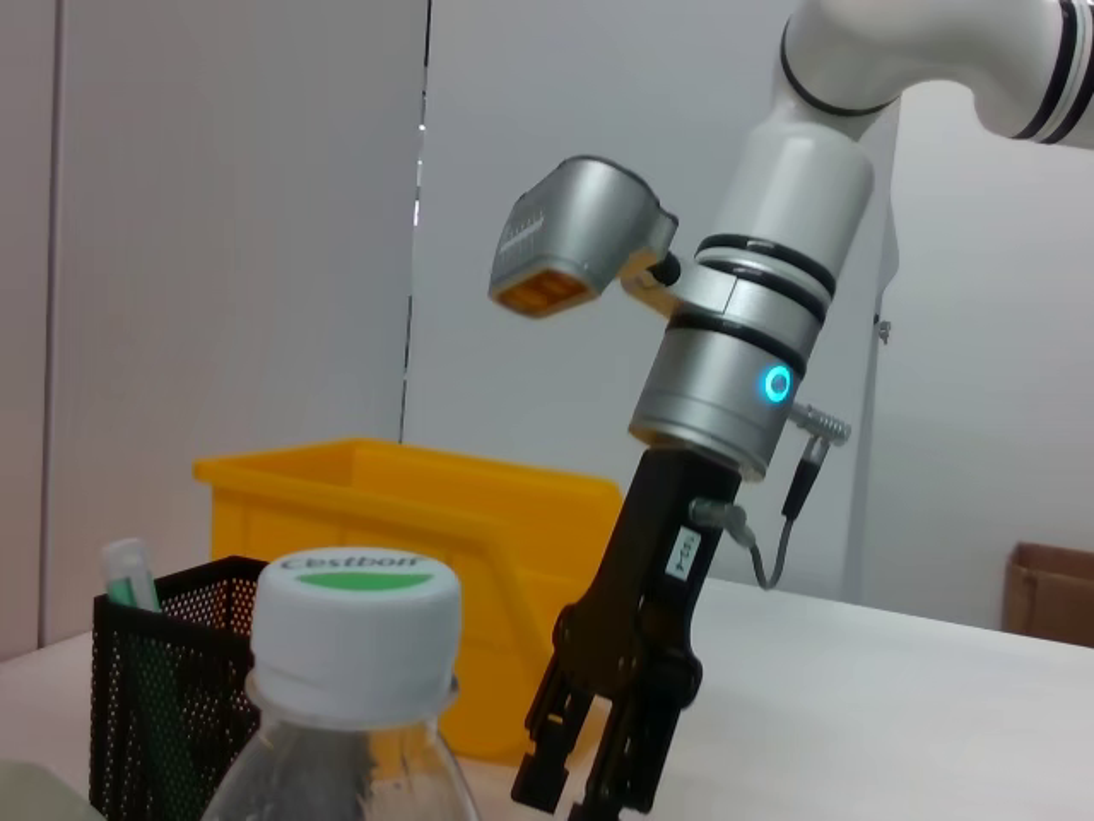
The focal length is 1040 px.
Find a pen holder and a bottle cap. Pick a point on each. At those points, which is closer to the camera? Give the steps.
Pen holder: at (173, 714), depth: about 34.2 cm
Bottle cap: at (354, 631), depth: about 14.9 cm
Depths: 14.9 < 34.2
Closer to the camera: bottle cap
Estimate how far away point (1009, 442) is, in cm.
218.5
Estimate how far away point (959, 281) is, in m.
2.196
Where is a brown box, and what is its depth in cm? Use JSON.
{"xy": [1050, 580], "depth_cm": 209.6}
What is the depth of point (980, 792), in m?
0.512
